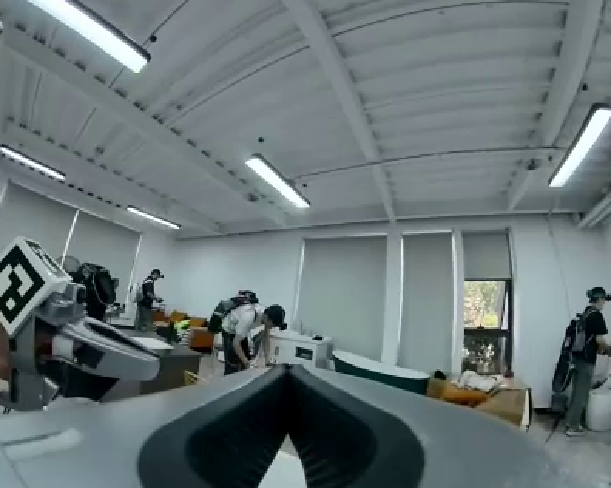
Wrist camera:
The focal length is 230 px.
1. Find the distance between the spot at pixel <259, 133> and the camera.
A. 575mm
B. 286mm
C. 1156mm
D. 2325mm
D
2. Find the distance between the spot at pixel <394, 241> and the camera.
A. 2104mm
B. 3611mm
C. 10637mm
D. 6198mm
B
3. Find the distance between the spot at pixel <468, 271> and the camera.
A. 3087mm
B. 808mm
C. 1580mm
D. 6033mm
A
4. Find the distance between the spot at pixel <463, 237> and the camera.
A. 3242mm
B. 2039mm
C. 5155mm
A
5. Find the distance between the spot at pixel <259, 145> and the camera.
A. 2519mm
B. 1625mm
A
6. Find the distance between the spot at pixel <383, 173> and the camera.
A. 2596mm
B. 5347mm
A
